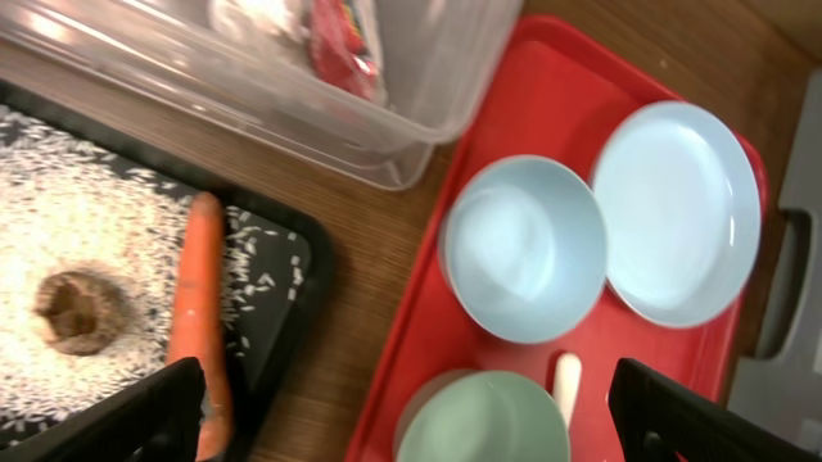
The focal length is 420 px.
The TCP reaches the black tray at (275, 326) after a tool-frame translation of 0.085 m to the left, 0.097 m down and 0.139 m forward.
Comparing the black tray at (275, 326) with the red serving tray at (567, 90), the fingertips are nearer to the black tray.
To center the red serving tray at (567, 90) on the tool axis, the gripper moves 0.125 m to the right and 0.028 m up.
